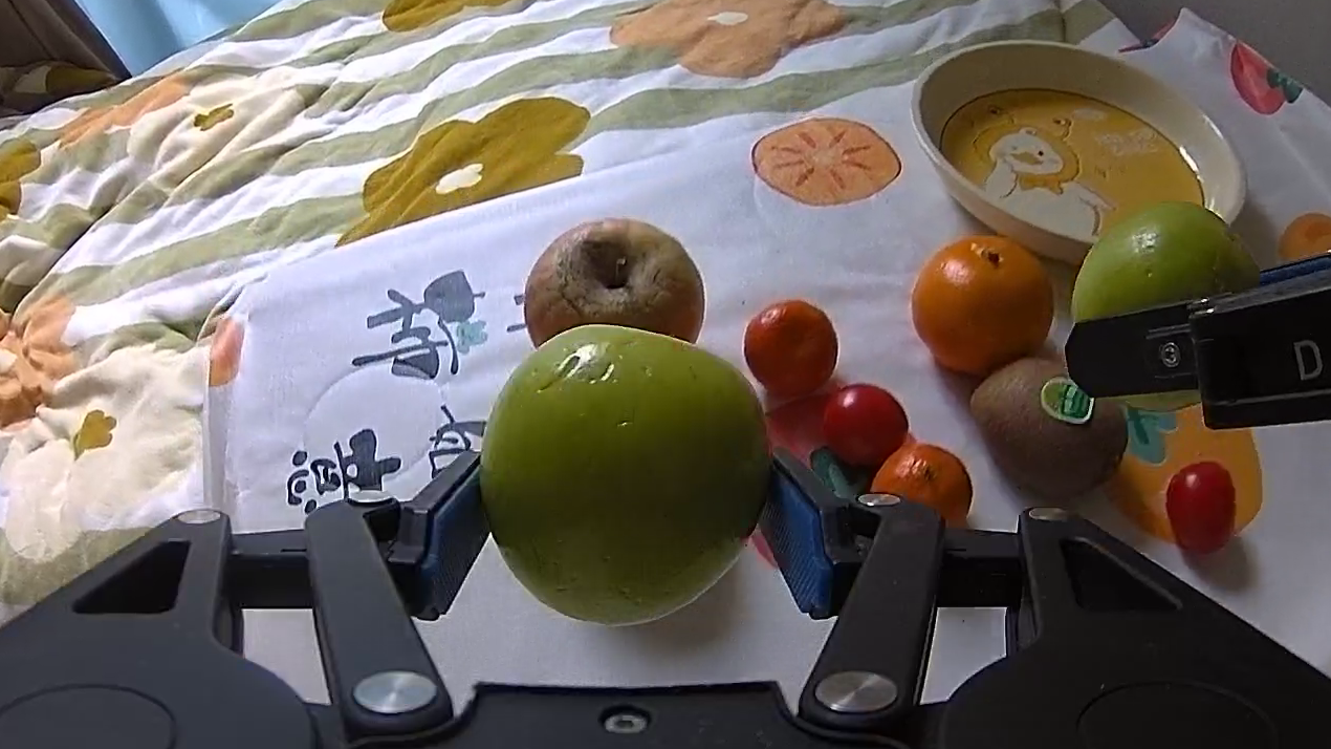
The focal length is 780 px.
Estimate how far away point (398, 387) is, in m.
0.352
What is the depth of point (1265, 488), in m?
0.238
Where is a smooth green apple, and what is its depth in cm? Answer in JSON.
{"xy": [625, 471], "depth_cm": 12.0}
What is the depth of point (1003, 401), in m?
0.265
